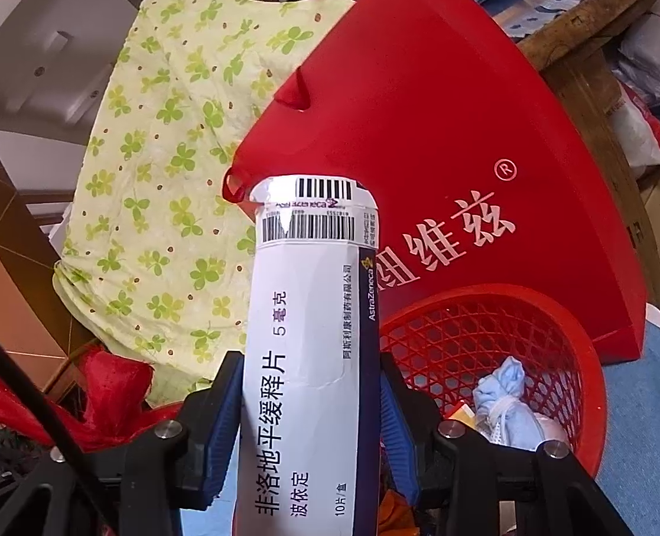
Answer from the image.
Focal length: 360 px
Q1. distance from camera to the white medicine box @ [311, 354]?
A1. The white medicine box @ [311, 354] sits about 0.101 meters away.

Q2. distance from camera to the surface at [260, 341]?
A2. The surface at [260, 341] sits about 0.104 meters away.

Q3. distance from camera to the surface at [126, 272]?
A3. The surface at [126, 272] sits about 1.165 meters away.

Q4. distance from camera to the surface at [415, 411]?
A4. The surface at [415, 411] sits about 0.087 meters away.

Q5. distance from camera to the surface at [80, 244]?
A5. The surface at [80, 244] sits about 1.183 meters away.

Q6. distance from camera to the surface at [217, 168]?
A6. The surface at [217, 168] sits about 1.115 meters away.

